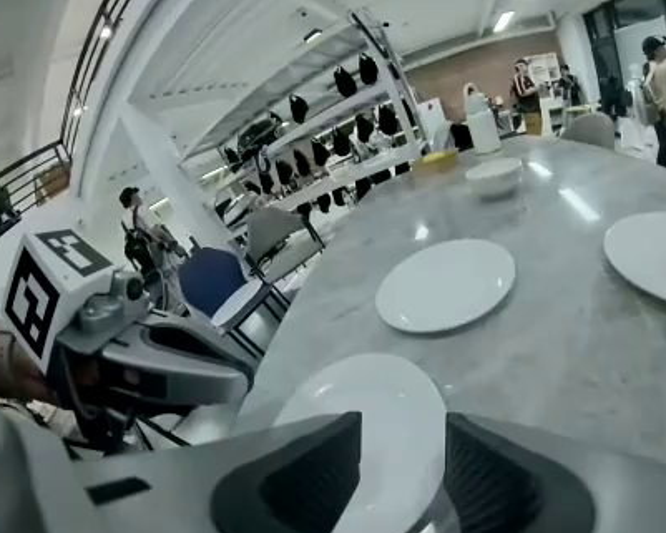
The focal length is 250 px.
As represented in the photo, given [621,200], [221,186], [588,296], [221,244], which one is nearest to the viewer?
[588,296]

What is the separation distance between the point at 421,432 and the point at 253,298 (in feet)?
4.966

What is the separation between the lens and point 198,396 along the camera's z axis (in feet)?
0.514

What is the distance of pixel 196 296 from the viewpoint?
1.653 m

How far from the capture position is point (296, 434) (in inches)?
3.24

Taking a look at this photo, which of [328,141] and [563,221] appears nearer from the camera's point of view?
[563,221]

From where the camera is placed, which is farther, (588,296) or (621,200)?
(621,200)

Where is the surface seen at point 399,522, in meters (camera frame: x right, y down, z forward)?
(0.027, 0.138, 0.093)

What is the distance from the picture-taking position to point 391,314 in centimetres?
24.9

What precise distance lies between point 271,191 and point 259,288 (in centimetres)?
149.4

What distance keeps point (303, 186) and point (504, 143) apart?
6.572ft

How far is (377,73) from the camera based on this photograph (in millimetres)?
1703

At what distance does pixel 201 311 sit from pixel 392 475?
1800 mm

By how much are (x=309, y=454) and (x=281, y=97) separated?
102.72 inches

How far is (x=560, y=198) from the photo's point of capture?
26.8 cm

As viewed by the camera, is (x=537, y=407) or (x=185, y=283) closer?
(x=537, y=407)

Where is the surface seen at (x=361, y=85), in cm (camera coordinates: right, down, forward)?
(15.6, -147.0, 182.5)

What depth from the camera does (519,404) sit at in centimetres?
11.4

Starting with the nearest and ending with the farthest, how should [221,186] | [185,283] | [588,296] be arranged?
[588,296]
[185,283]
[221,186]

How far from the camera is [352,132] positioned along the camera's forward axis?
6.819ft

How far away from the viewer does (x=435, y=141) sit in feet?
4.413

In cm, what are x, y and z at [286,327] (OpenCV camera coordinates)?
(-7.0, 8.8, 36.6)

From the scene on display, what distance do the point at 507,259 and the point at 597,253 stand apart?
96 millimetres
